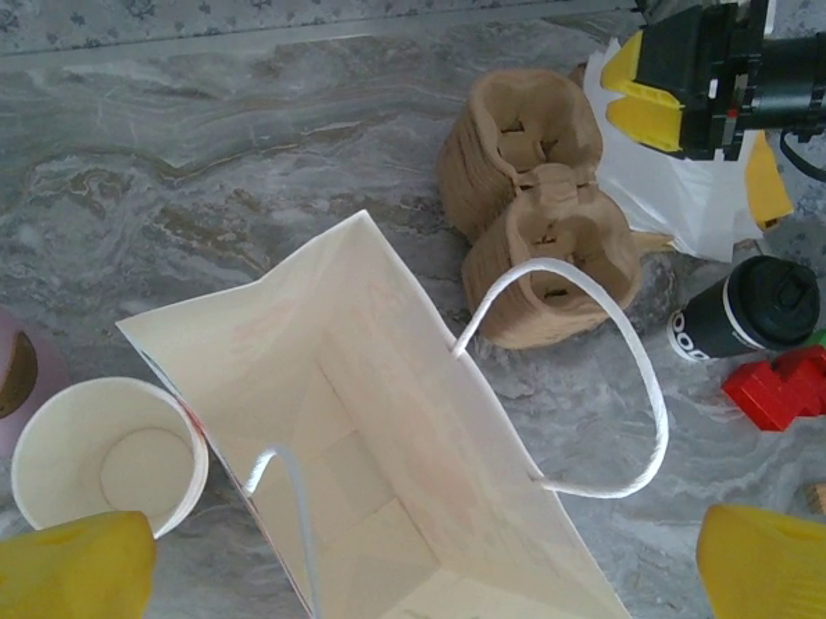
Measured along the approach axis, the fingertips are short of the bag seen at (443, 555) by 0.247 meters.
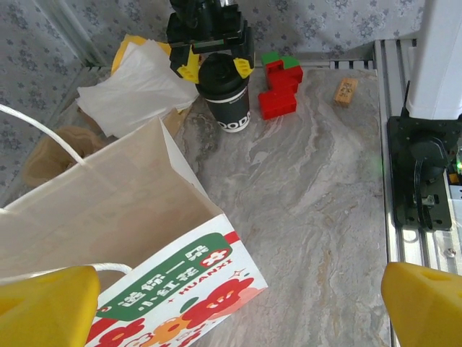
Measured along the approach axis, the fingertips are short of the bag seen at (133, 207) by 0.177 meters.
